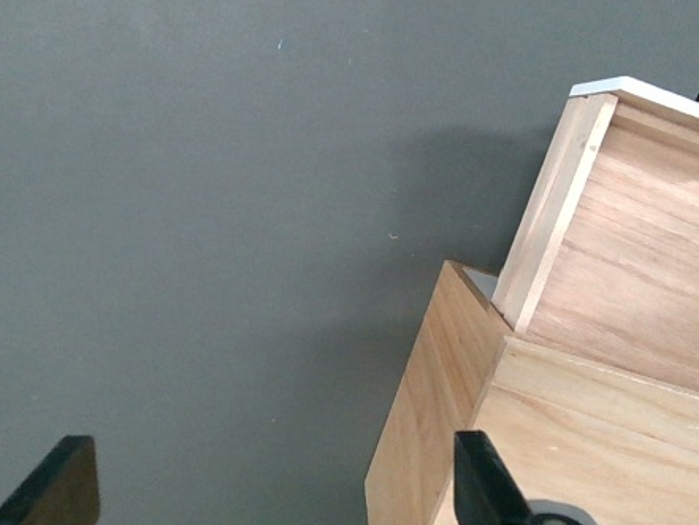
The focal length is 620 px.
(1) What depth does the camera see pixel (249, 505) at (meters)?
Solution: 0.674
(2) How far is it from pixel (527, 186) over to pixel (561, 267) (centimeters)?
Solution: 12.0
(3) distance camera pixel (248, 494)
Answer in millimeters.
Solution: 670
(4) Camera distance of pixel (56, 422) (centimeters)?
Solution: 64.2
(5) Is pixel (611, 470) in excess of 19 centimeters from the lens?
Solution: Yes.
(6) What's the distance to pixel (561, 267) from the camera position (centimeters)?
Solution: 49.7
